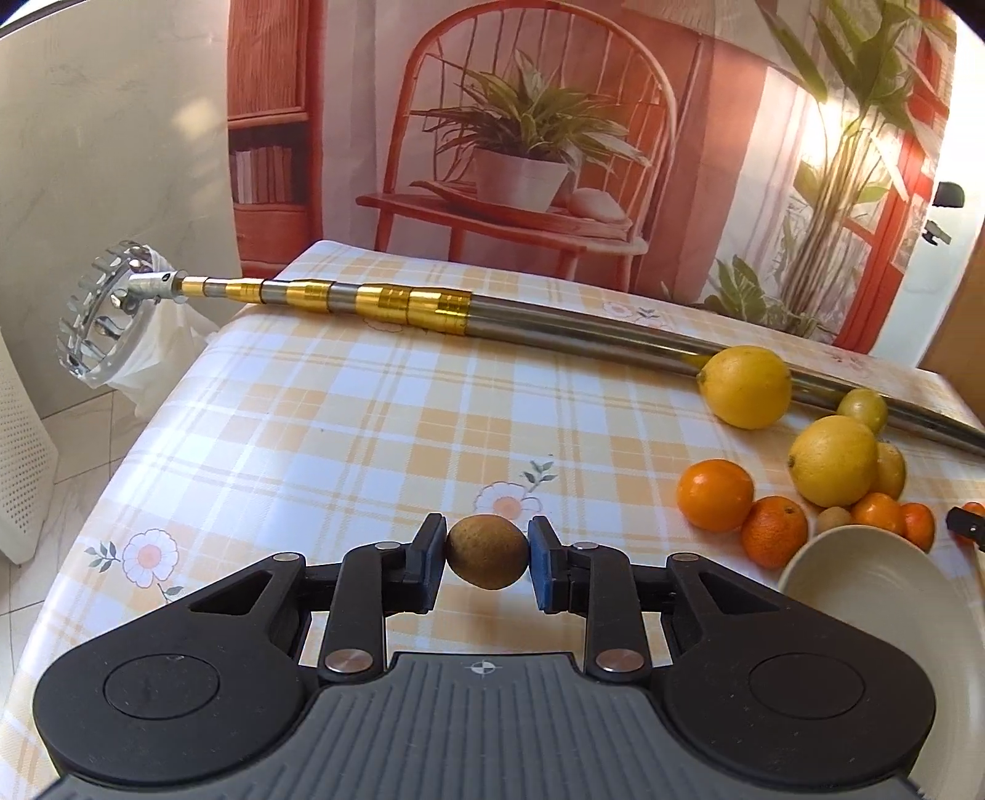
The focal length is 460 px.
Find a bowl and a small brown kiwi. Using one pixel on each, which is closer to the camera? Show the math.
Bowl: pixel (863, 576), depth ≈ 17.7 cm
Small brown kiwi: pixel (487, 551), depth ≈ 13.4 cm
Depths: 13.4 < 17.7
Answer: small brown kiwi
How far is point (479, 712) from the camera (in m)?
0.050
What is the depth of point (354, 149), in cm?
62.1
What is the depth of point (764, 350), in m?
0.253
